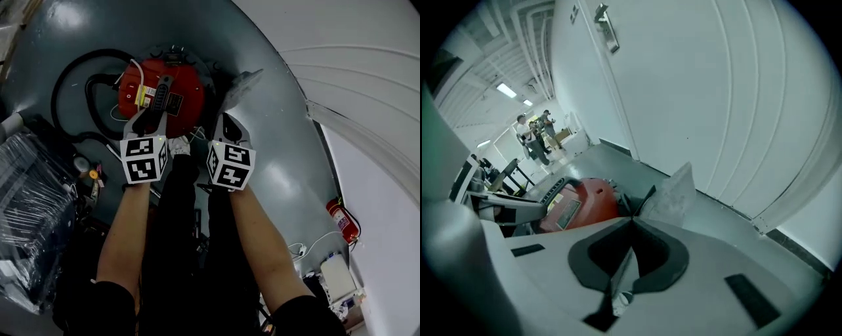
please estimate depth for the vacuum located at (586, 200)
(in inches)
6.3
Is pixel (664, 110) out past 6 inches from the camera? Answer yes or no.
Yes.
Please report the distance between the lens and pixel (670, 140). (in inches)
19.2
